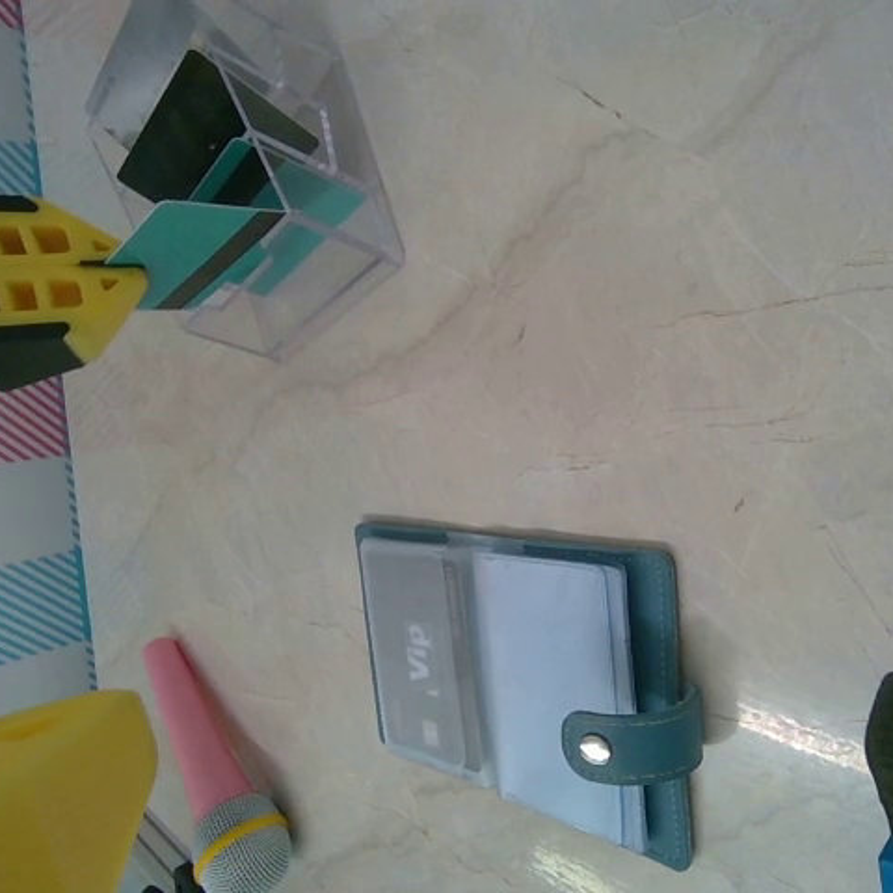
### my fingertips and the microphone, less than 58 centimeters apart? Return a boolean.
True

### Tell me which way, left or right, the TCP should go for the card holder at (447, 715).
Left

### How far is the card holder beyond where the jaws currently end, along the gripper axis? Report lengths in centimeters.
Around 14.7 centimeters

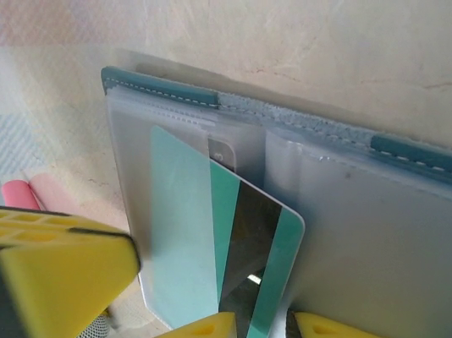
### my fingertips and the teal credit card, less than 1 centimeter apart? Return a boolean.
False

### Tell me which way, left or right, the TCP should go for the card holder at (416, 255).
Right

